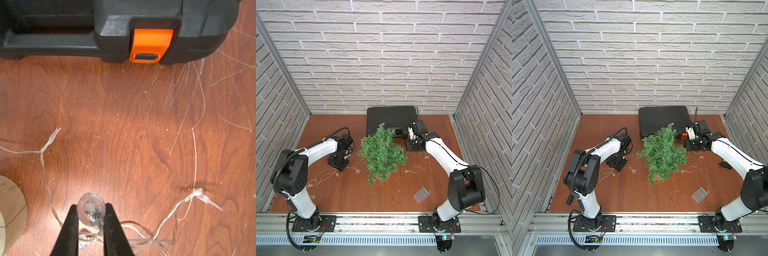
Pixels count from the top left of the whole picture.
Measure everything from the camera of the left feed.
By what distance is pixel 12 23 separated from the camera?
0.151 m

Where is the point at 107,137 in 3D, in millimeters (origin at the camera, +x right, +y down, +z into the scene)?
(-30, 12, 210)

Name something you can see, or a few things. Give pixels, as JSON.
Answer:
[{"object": "string light", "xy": [90, 211]}]

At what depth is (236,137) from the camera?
22.5 cm

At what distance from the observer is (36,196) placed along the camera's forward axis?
0.658 ft

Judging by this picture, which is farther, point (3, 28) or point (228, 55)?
point (228, 55)

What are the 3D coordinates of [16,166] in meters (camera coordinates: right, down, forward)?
(-0.168, 0.054, 0.197)

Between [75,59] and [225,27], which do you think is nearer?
[225,27]

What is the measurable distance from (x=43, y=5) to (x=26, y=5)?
0.020 m

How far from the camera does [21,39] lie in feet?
0.501

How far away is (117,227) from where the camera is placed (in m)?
0.079

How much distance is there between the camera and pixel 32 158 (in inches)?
7.84

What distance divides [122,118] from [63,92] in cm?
9.3

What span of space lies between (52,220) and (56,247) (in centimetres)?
17.8

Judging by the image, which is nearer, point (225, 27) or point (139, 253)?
point (225, 27)

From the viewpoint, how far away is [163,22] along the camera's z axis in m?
0.142

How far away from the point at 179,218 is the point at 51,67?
0.853ft

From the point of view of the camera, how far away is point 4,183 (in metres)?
0.185
